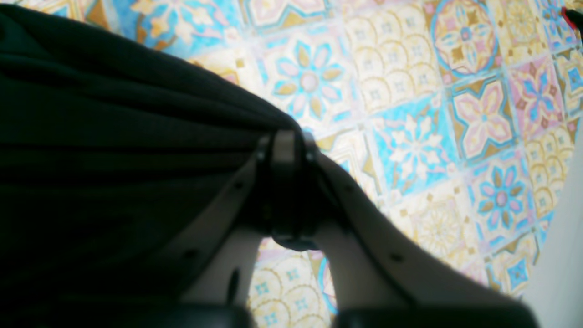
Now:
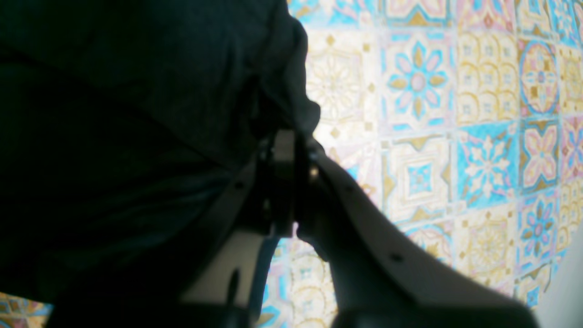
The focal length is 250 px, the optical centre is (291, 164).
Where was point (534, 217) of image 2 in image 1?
[491, 187]
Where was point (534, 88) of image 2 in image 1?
[456, 50]
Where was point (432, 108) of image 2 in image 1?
[333, 103]
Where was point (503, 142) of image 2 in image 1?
[428, 117]
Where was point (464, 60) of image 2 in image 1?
[359, 46]
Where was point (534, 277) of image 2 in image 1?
[512, 250]
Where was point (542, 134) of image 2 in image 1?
[479, 96]
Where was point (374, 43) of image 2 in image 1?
[248, 57]
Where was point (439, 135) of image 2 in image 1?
[350, 129]
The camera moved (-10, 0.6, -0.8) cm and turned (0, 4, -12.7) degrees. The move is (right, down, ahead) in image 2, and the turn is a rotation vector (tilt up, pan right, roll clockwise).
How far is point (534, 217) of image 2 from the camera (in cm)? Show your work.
In image 1: (491, 187)
Lens distortion: small
Without the rotation = (491, 187) rotated by (0, -4, 12.7) degrees = (455, 225)
Disparity in x = 455 - 534 = -79 px
Pixels from centre = 455 - 291 = 164 px
Depth = (focal length * move right - pixels from centre * move ahead) / disparity = (250 * (-10) - 164 * (-0.8)) / (-79) = (-2500 - (-131.2)) / (-79) = -2368.8 / (-79) = 30.0 cm
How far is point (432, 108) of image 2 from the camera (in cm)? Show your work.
In image 1: (333, 103)
Lens distortion: small
Without the rotation = (333, 103) rotated by (0, -4, 12.7) degrees = (328, 112)
Disparity in x = 328 - 432 = -104 px
Pixels from centre = 328 - 291 = 37 px
Depth = (focal length * move right - pixels from centre * move ahead) / disparity = (250 * (-10) - 37 * (-0.8)) / (-104) = (-2500 - (-29.6)) / (-104) = -2470.4 / (-104) = 23.8 cm
